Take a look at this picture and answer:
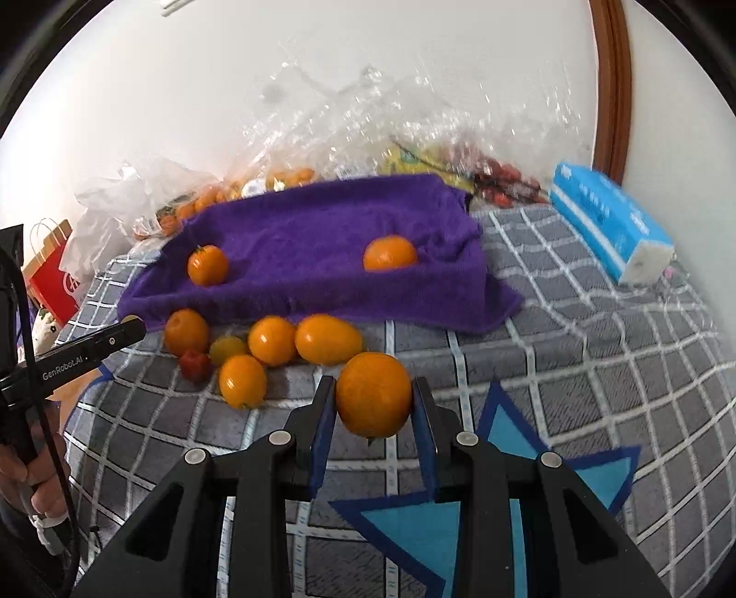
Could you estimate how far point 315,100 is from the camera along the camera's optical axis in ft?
1.12

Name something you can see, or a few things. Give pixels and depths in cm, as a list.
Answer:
- checkered cloth [575,368]: 14.0 cm

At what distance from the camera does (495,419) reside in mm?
138

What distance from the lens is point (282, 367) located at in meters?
0.18

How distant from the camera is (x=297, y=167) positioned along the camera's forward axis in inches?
15.60

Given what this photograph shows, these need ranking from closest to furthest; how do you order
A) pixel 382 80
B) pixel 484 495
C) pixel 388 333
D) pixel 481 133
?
pixel 484 495, pixel 388 333, pixel 481 133, pixel 382 80

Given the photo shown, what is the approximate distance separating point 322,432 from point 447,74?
505 mm

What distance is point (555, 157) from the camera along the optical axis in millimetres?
361

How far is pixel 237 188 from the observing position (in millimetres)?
417

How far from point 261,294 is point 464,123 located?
320mm

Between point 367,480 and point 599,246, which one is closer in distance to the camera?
point 367,480

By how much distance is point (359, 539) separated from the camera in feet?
0.33

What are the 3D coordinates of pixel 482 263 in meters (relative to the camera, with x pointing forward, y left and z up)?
(0.182, -0.074, 0.034)

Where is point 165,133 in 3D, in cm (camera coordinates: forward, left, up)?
(37.3, 42.5, 36.8)

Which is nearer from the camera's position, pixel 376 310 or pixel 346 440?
pixel 346 440

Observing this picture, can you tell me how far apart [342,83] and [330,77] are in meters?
0.02

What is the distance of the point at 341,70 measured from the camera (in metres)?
0.33

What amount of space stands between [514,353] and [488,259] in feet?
0.38
